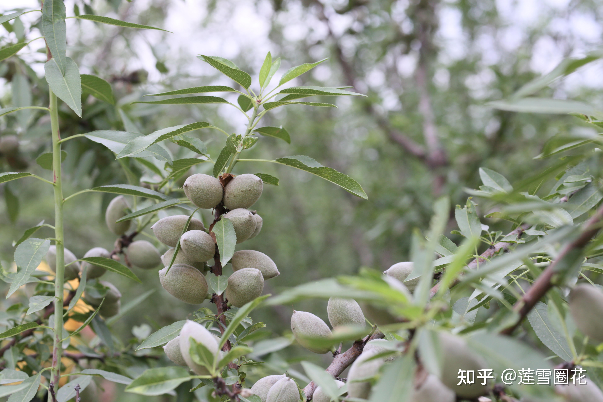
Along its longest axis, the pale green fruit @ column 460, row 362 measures 3 centimeters.
